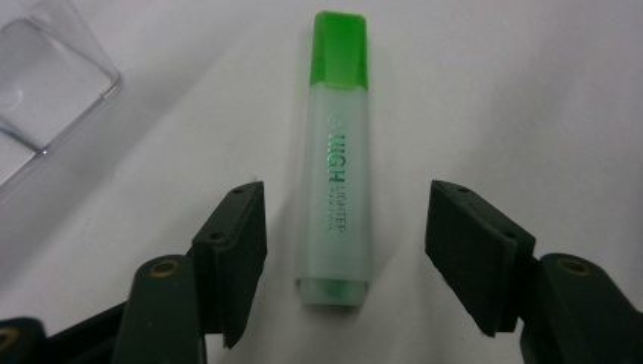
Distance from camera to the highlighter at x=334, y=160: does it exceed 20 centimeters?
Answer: no
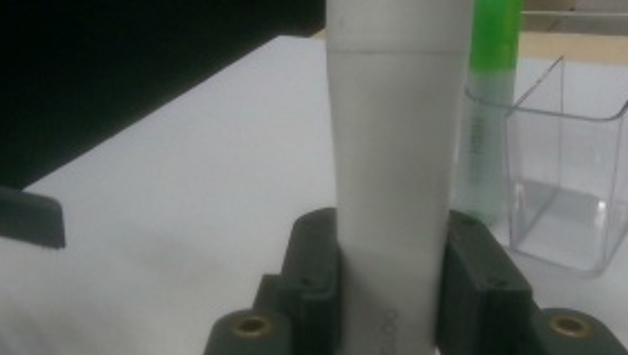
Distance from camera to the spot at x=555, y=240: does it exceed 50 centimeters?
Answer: no
